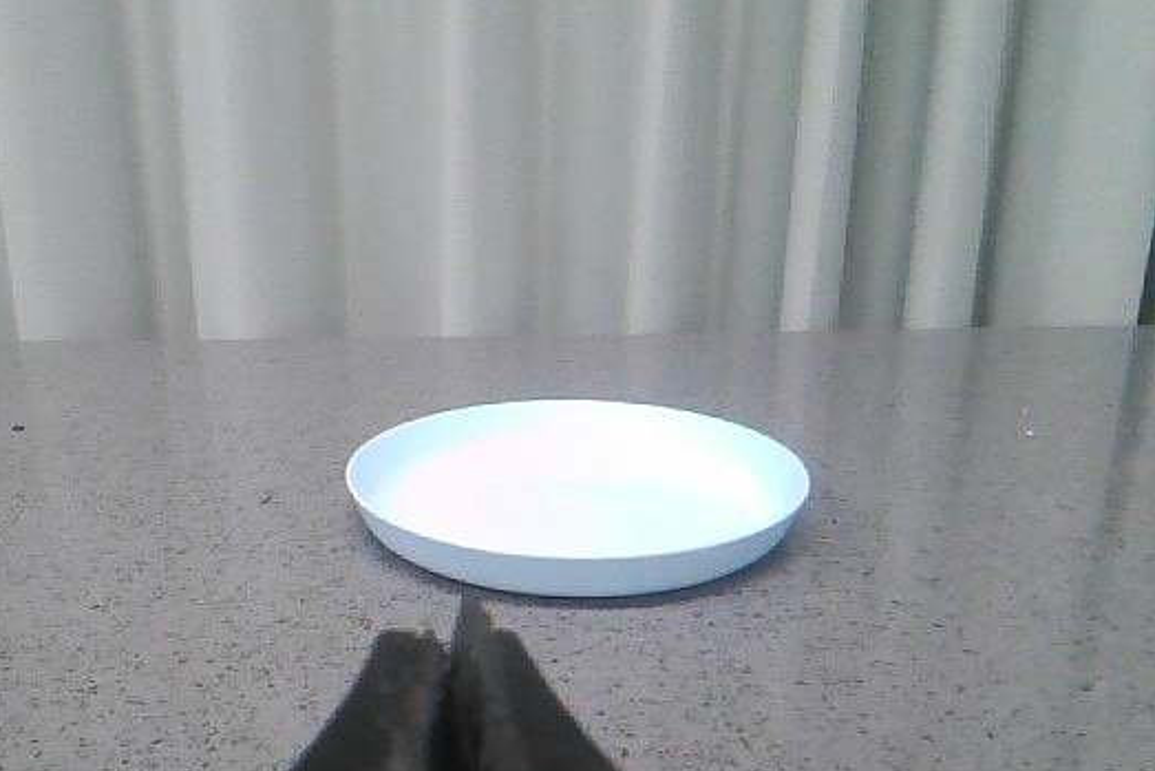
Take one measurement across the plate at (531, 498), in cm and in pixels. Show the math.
Physical size: about 17.6 cm
Opposite edges: (354, 498), (804, 498)
Apparent size = 804 - 354 = 450 px
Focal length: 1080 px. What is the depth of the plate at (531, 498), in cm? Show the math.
Distance from the camera = focal length * physical size / apparent size = 1080 * 17.6 / 450 = 42.2 cm
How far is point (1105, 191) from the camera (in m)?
0.736
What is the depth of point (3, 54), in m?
0.708
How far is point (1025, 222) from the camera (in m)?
0.758
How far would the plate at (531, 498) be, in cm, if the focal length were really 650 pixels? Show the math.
Distance from the camera = focal length * physical size / apparent size = 650 * 17.6 / 450 = 25.4 cm
